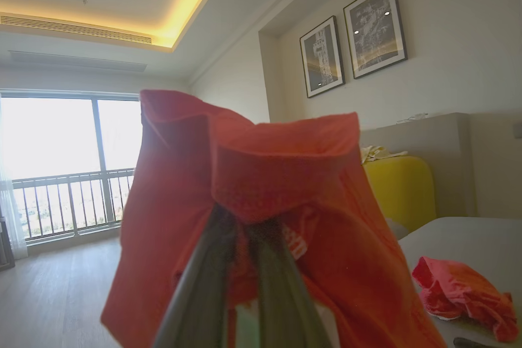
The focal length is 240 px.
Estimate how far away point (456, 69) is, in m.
1.402
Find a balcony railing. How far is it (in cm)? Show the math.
Position in the image: (73, 203)
Endpoints: (72, 174), (78, 232)
Size in the image = sqrt((78 - 72)**2 + (232 - 174)**2) = 58 px
Actual size ~ 74.3 cm
Depth = focal length * actual size / size in the image = 240 * 74.3 / 58 = 307.4 cm
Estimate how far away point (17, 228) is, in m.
2.563
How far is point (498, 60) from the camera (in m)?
1.248
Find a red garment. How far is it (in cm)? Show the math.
Position in the image: (457, 292)
Endpoints: (460, 315), (477, 272)
Size in the image = sqrt((477 - 460)**2 + (315 - 272)**2) = 46 px
Actual size ~ 8.6 cm
Depth = focal length * actual size / size in the image = 240 * 8.6 / 46 = 44.9 cm
